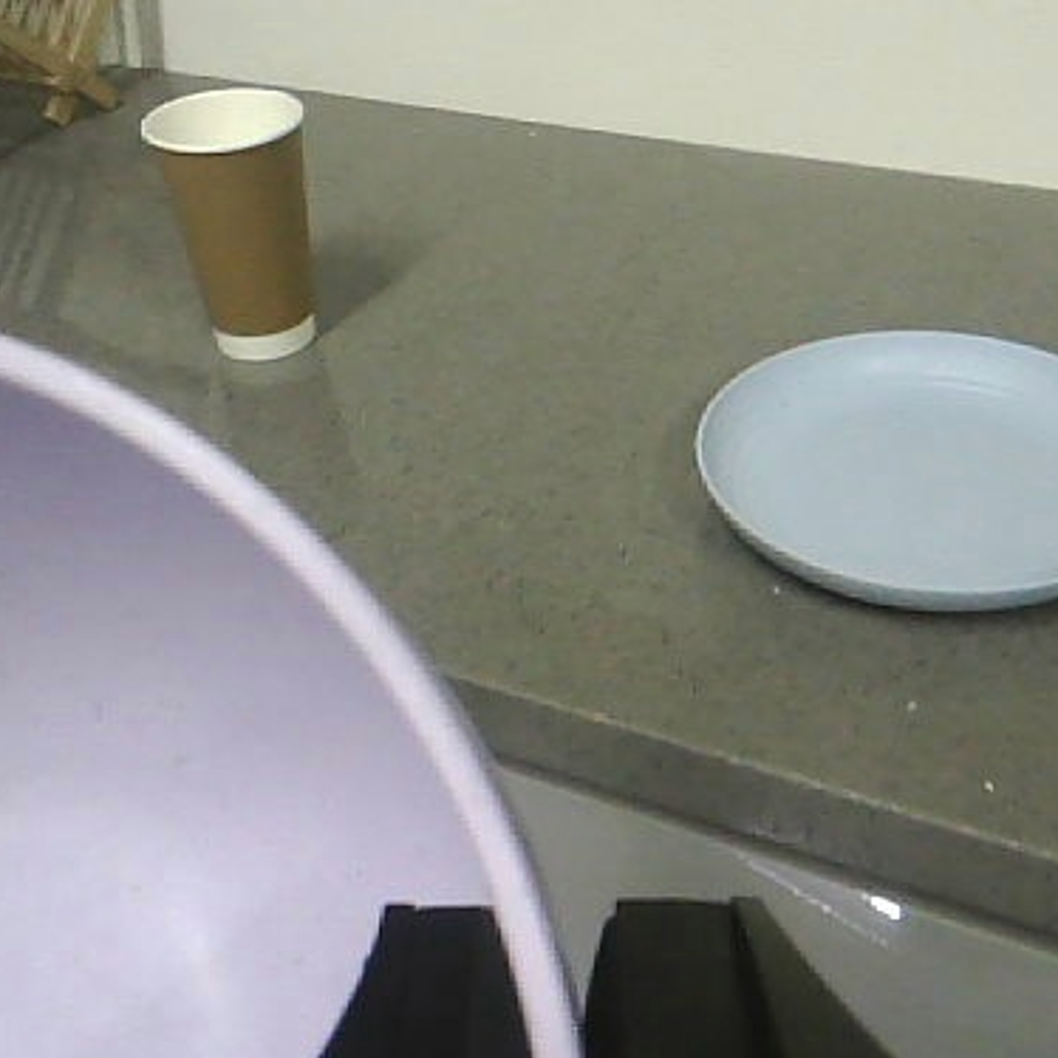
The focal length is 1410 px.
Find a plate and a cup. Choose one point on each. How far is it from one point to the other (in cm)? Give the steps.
Plate: pixel (915, 468), depth ≈ 69.8 cm
Cup: pixel (227, 142), depth ≈ 81.6 cm
Difference across the image ≈ 42.1 cm
Depth difference = 81.6 − 69.8 = 11.8 cm
Total distance = √(difference across the image² + depth difference²) = √(42.1² + 11.8²) = 43.7 cm
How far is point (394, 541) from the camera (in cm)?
68.5
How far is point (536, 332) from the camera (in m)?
0.841
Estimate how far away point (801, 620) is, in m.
0.624
